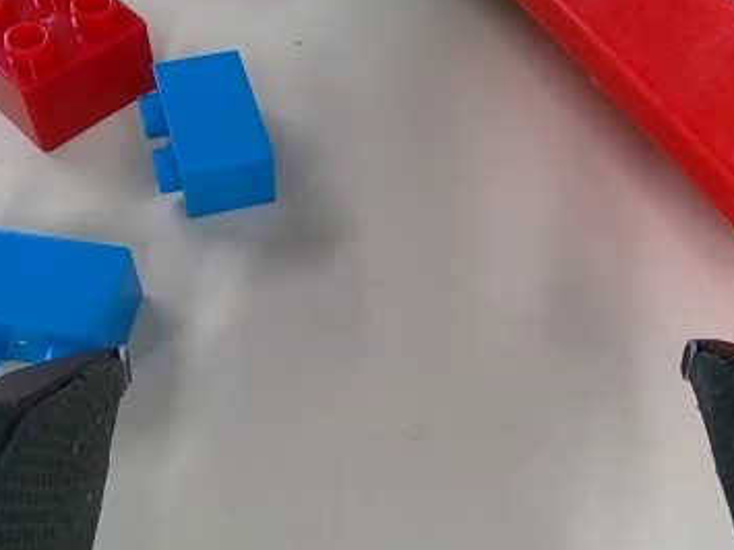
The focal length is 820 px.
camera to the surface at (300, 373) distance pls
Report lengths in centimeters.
16.8 cm.
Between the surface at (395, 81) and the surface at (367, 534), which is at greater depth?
The surface at (395, 81).
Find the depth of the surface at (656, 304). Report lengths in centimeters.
18.1 cm.
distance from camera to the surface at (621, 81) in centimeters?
17.8 cm.
